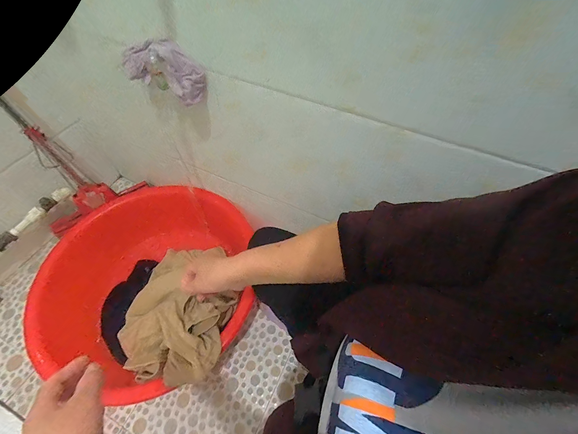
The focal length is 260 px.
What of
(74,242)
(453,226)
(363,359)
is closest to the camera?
(363,359)

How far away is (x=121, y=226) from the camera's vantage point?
78.6 cm

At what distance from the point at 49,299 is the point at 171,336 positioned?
0.359m

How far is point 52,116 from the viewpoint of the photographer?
30.62 inches

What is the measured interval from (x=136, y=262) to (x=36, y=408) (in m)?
0.622

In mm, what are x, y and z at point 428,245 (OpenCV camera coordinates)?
(148, 30, 279)

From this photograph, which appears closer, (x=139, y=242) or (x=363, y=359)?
(x=363, y=359)

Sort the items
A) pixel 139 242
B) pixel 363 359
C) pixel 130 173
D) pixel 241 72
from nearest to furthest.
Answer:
pixel 363 359
pixel 241 72
pixel 139 242
pixel 130 173

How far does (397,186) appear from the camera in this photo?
1.533 feet

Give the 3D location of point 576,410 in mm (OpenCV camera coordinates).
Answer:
(135, 91, 123)

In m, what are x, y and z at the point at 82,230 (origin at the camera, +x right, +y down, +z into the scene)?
(-0.577, 0.039, 0.734)

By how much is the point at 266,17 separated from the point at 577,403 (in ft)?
1.509

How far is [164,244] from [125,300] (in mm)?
194

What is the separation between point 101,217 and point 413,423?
2.835 ft

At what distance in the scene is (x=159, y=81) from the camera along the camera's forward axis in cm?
46.5

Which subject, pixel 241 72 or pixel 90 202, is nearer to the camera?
pixel 241 72

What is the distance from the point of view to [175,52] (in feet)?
1.477

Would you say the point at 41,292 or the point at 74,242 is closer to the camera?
the point at 41,292

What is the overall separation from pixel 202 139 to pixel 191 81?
0.177 m

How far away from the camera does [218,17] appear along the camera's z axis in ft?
1.290

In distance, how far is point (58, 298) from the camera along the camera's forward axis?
66.8 cm

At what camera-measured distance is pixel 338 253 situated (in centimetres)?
32.9

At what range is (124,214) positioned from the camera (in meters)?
0.782
